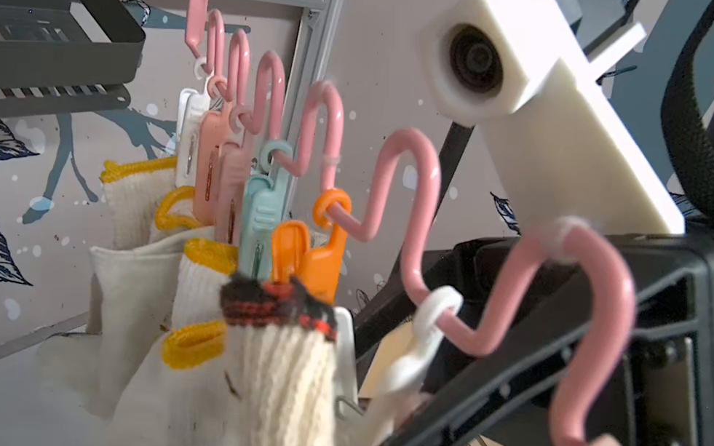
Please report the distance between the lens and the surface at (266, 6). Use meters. 0.738 meters.
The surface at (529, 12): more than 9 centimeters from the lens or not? Yes.
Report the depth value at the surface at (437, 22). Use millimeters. 157 millimeters.
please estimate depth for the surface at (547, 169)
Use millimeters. 163 millimeters.
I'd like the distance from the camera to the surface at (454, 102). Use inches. 6.5 inches.
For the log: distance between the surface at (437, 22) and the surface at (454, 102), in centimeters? 2.2 centimeters.
